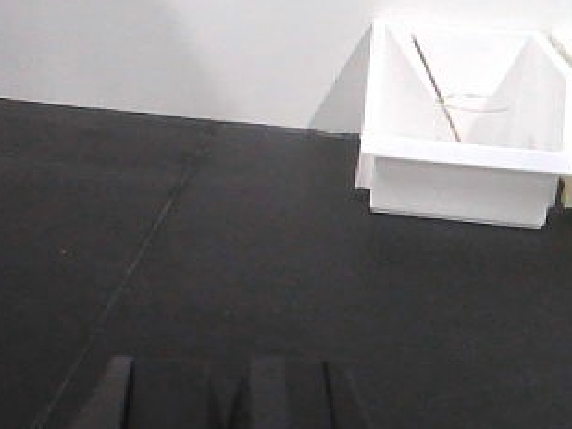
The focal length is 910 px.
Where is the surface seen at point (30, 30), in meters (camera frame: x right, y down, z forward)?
(-0.247, -0.179, 0.873)

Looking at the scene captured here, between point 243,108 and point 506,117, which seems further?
point 243,108

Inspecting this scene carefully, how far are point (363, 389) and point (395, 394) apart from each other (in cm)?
1.6

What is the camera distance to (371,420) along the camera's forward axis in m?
0.454

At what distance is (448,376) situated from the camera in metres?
0.499

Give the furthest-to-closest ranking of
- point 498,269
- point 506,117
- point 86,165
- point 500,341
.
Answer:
point 506,117
point 86,165
point 498,269
point 500,341

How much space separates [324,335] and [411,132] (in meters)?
0.270

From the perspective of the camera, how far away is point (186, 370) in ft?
0.364

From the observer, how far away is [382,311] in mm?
560

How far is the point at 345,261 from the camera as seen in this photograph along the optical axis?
623mm

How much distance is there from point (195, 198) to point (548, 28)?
0.381 metres

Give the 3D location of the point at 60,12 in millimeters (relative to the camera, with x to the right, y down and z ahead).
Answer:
(-216, -195, 866)

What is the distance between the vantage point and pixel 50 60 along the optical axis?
884 millimetres

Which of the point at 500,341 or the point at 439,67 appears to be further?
the point at 439,67

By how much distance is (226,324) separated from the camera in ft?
1.738

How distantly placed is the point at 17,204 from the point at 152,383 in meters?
0.588

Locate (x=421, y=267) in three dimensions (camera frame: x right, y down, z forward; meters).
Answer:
(0.091, 0.035, 0.625)

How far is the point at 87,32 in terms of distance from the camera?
0.872 meters

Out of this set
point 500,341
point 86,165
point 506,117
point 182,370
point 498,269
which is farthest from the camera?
point 506,117

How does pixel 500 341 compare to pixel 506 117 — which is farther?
pixel 506 117

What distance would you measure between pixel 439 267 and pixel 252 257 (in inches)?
4.97

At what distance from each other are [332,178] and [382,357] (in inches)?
11.27

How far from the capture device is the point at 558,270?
0.634 meters
